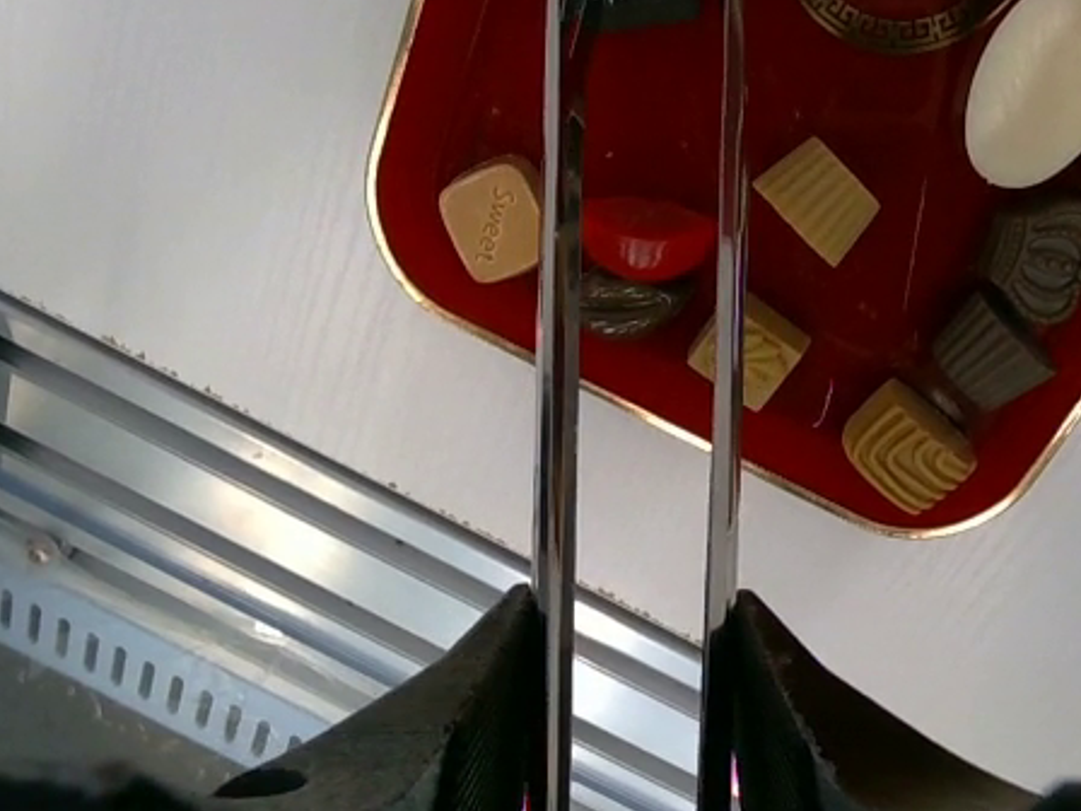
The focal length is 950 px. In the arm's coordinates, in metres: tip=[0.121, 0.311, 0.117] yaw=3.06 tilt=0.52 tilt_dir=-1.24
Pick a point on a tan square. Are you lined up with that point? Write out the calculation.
Tan square: pixel (495, 218)
Where the gripper would land: (719, 440)
Gap right in the picture ≈ -0.054 m
Gap up in the picture ≈ 0.049 m
Picture right, in the arm's axes = (cos(yaw), sin(yaw)) = (cos(3.06), sin(3.06)) = (-0.997, 0.082)
Picture up, in the arm's axes = (-sin(yaw), cos(yaw)) = (-0.082, -0.997)
Move = gap right · picture right + gap up · picture up = -0.054 · (-0.997, 0.082) + 0.049 · (-0.082, -0.997) = (0.050, -0.053) m
New position = tip + move = (0.121, 0.311) + (0.050, -0.053) = (0.171, 0.258) m
Length of the move = √(0.050² + (-0.053)²) = 0.073 m
Lined up (within 0.02 m)? 0.073 ≥ 0.02, so no
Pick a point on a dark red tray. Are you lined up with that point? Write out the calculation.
Dark red tray: pixel (394, 165)
Where the gripper would land: (719, 440)
Gap right in the picture ≈ -0.076 m
Gap up in the picture ≈ 0.061 m
Picture right, in the arm's axes = (cos(yaw), sin(yaw)) = (cos(3.06), sin(3.06)) = (-0.997, 0.082)
Picture up, in the arm's axes = (-sin(yaw), cos(yaw)) = (-0.082, -0.997)
Move = gap right · picture right + gap up · picture up = -0.076 · (-0.997, 0.082) + 0.061 · (-0.082, -0.997) = (0.071, -0.067) m
New position = tip + move = (0.121, 0.311) + (0.071, -0.067) = (0.192, 0.244) m
Length of the move = √(0.071² + (-0.067)²) = 0.098 m
Lined up (within 0.02 m)? 0.098 ≥ 0.02, so no
